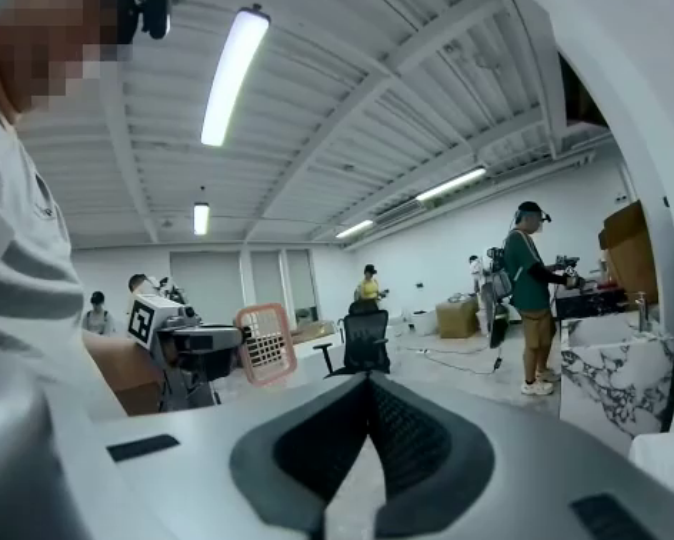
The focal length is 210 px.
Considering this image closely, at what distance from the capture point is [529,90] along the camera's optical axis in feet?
4.237

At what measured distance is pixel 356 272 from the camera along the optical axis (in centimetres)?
535.5

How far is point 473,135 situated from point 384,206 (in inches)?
90.92

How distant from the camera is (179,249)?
420.0 centimetres

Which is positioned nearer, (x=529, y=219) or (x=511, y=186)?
(x=529, y=219)

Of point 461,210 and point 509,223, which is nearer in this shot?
point 509,223

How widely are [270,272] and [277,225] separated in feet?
3.786

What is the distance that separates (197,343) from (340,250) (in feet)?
16.668

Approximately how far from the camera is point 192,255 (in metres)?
4.392

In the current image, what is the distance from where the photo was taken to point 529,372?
1.277 m

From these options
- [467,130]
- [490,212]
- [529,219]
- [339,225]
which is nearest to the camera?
[529,219]

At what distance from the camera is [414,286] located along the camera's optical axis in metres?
4.720

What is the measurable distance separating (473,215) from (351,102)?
323.2 cm

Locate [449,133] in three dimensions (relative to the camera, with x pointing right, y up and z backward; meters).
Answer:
(1.348, 1.719, -2.185)

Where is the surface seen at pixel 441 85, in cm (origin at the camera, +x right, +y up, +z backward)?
(90.8, 172.8, -146.9)

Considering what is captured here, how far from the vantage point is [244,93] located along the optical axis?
146.3 cm

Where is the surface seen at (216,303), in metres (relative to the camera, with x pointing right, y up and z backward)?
(-2.628, -0.724, -4.493)

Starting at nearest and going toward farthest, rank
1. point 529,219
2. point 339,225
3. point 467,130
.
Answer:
point 529,219 → point 467,130 → point 339,225

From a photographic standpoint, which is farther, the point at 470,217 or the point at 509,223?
the point at 470,217

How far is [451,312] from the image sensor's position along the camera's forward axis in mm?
3385

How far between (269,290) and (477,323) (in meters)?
4.458

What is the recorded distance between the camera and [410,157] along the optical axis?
2703 mm

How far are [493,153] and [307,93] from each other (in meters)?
2.788
